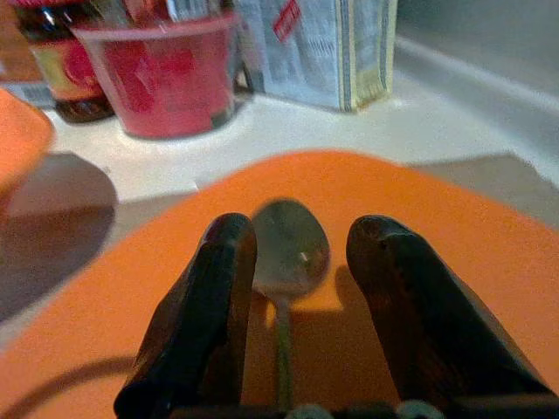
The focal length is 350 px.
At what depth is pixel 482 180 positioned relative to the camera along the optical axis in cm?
21.2

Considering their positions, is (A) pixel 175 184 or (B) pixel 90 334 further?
(A) pixel 175 184

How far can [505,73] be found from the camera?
26.6cm

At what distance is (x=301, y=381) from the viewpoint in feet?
0.348

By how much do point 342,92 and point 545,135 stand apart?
0.149 meters

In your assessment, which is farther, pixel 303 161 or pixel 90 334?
pixel 303 161

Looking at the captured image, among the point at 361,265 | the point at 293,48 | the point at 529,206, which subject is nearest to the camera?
the point at 361,265

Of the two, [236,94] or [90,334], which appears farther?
[236,94]

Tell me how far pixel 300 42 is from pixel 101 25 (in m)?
0.154

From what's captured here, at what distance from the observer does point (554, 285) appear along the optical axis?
12.8 cm

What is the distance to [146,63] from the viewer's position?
245 mm

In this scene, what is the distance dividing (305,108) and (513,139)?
0.169 m

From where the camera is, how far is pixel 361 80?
307 mm

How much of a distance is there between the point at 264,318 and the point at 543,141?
8.54 inches

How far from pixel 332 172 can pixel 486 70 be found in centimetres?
18.6

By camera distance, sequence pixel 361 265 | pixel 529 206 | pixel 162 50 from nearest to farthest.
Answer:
pixel 361 265, pixel 529 206, pixel 162 50

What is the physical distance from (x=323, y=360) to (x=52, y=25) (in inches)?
12.72

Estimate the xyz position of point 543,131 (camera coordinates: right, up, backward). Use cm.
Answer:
(17.1, 4.7, -22.8)

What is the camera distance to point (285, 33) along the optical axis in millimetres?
304

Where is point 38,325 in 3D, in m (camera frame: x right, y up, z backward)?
(-0.086, -0.043, -0.126)

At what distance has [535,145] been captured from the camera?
9.07 inches

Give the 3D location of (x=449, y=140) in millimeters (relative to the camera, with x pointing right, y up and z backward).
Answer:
(125, 47, -259)

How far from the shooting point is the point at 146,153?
0.877 ft
